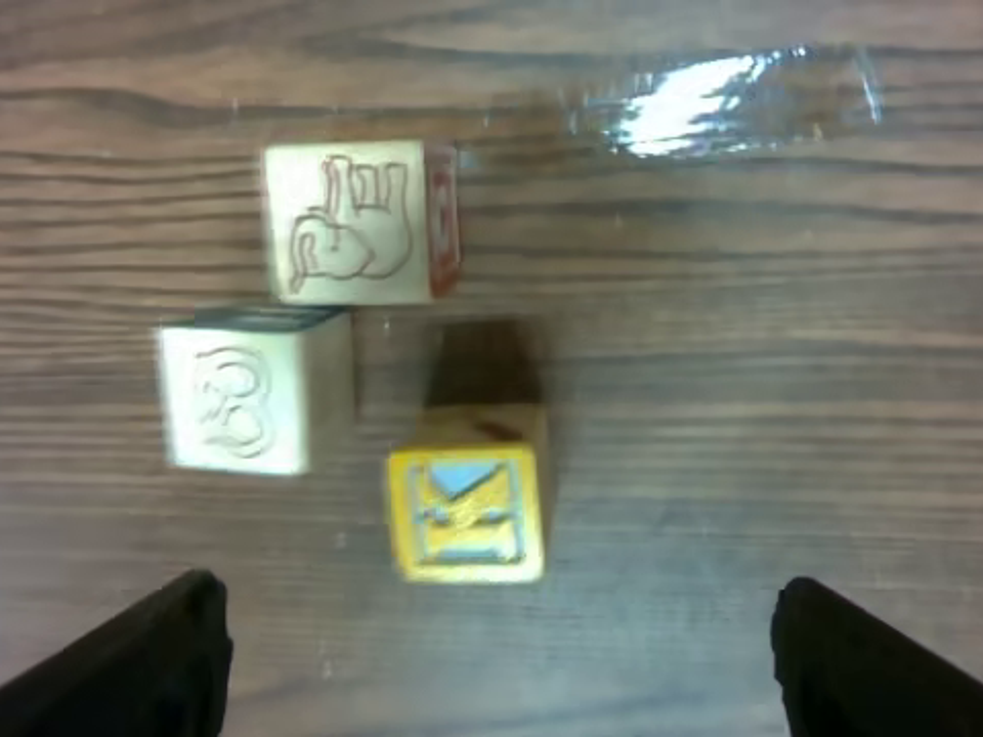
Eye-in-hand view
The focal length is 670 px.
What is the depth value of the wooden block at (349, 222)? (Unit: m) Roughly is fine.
Its depth is about 0.12 m.

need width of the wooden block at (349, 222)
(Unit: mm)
Something like 37 mm.

